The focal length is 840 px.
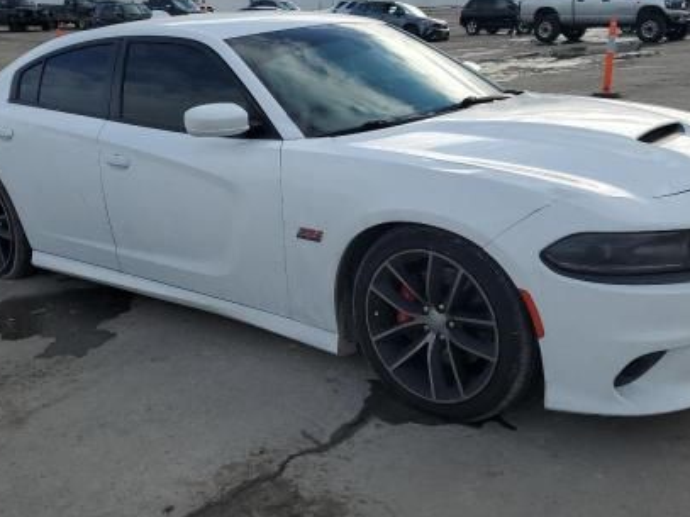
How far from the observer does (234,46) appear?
386cm

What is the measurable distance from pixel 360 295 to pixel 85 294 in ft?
7.27

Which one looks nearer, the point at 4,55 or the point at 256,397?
the point at 256,397

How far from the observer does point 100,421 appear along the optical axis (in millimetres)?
3378

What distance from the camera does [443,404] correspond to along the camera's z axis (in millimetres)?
3139

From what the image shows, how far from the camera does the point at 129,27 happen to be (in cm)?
438

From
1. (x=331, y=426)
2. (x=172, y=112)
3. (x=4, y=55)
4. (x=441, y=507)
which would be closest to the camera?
(x=441, y=507)

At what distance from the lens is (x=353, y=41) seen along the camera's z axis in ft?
13.6

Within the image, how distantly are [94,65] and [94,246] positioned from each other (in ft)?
3.15

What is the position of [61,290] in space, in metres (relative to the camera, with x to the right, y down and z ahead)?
(-1.65, 0.19, 4.93)

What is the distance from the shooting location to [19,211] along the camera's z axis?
4846 millimetres

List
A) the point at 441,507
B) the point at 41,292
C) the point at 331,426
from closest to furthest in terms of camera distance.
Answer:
the point at 441,507 < the point at 331,426 < the point at 41,292

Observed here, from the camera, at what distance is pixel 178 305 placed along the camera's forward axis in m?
4.54

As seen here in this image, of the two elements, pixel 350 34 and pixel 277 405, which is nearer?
pixel 277 405

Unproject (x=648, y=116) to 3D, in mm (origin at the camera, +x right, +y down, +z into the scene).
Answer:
(1322, -620, 3627)

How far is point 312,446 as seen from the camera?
3.08m

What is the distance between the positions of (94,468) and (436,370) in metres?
1.28

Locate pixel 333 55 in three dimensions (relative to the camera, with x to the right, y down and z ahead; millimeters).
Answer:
(-56, -967, 3959)

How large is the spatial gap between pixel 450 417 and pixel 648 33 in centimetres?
2331

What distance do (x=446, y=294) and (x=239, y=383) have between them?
3.46 feet

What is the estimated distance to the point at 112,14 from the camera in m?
36.5

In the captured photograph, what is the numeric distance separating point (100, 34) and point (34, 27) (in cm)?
4324

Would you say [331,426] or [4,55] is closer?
[331,426]
